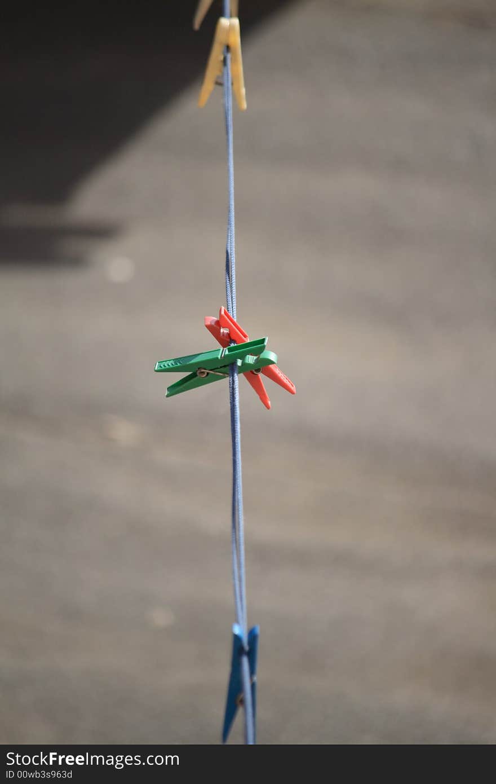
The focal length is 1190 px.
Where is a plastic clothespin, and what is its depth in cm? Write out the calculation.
Pixel: (216, 365)
Endpoints: (155, 371), (273, 352)
Size in pixels = √((273 − 155)² + (371 − 352)²) = 120 px
Real size ≈ 7.0 cm
Distance = focal length × real size / size in pixels = 1190 × 7.0 / 120 = 69.4 cm
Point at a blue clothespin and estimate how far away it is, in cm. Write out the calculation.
Pixel: (237, 677)
Endpoints: (224, 743), (254, 626)
Size in pixels = √((254 − 224)² + (743 − 626)²) = 121 px
Real size ≈ 7.6 cm
Distance = focal length × real size / size in pixels = 1190 × 7.6 / 121 = 74.7 cm
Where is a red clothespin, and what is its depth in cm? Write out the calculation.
Pixel: (240, 337)
Endpoints: (212, 316), (291, 393)
Size in pixels = √((291 − 212)² + (393 − 316)²) = 110 px
Real size ≈ 6.7 cm
Distance = focal length × real size / size in pixels = 1190 × 6.7 / 110 = 72.5 cm
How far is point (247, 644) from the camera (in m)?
0.725
